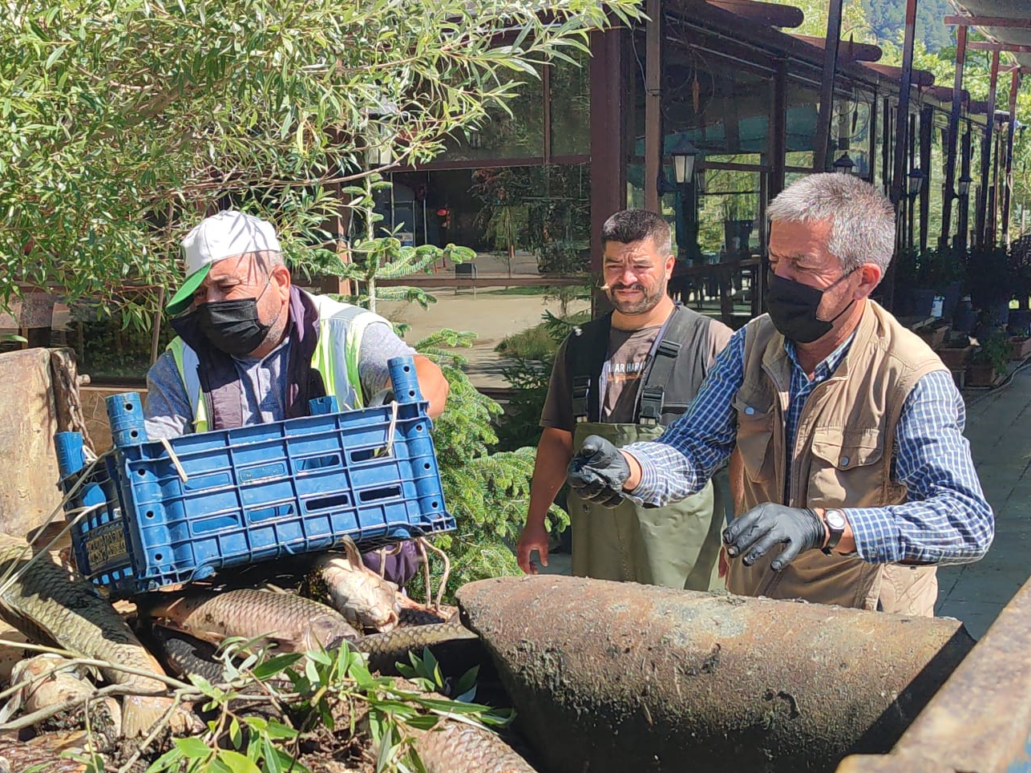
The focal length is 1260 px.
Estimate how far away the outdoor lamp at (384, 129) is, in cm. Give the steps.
Endpoints: (386, 99), (380, 165)
True size: about 32.0 cm
Size in the image = sqrt((386 - 380)^2 + (165 - 99)^2) = 66 px
Distance = focal length * true size / size in the image = 1260 * 32.0 / 66 = 610.9 cm
